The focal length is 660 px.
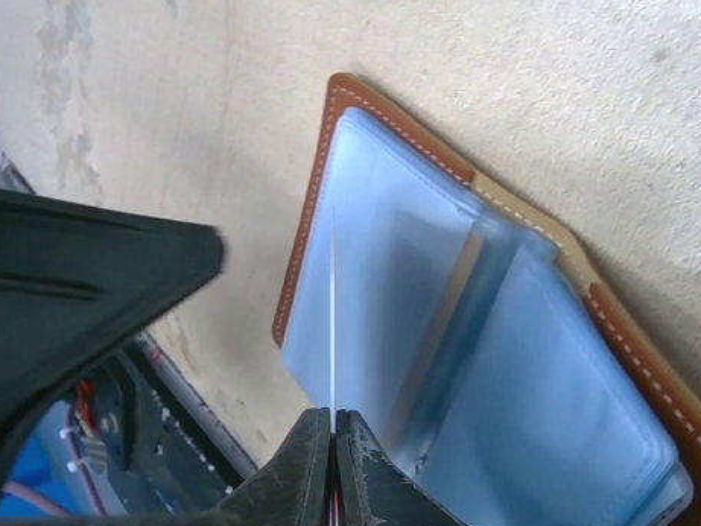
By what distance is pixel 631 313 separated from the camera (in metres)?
0.138

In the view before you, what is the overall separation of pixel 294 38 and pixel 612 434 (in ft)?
0.503

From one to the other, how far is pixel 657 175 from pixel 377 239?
0.235 feet

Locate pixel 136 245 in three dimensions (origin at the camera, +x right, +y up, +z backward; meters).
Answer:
(-0.061, 0.005, -0.187)

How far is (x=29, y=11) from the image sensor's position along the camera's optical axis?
0.427 metres

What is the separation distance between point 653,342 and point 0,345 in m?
0.162

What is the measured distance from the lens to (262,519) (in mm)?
79

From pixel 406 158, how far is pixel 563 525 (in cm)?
9.0

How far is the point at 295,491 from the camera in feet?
0.294

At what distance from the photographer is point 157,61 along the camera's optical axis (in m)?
0.295

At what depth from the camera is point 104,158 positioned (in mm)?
371

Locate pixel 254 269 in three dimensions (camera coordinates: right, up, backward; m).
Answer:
(-0.038, -0.003, -0.260)

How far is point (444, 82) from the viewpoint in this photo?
0.168 m

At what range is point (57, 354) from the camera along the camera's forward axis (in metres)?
0.178

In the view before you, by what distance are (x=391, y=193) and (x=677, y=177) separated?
0.067 meters

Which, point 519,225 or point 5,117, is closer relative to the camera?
point 519,225

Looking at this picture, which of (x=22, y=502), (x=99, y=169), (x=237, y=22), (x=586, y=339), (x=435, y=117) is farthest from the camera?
(x=22, y=502)

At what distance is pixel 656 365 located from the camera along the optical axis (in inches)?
4.84

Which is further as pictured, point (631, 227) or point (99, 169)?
point (99, 169)

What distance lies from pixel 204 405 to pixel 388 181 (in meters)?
0.206

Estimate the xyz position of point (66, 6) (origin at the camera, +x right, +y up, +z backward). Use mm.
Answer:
(-158, 142, -374)

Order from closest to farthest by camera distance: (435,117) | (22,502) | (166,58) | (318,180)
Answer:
(435,117)
(318,180)
(166,58)
(22,502)

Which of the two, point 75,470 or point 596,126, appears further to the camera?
point 75,470
